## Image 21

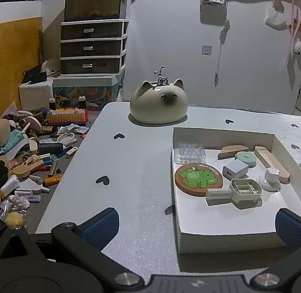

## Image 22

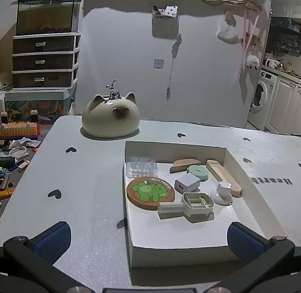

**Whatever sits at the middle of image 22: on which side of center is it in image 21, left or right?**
Right.

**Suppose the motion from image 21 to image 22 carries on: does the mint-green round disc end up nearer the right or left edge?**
Left.

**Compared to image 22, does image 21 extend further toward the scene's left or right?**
Left.

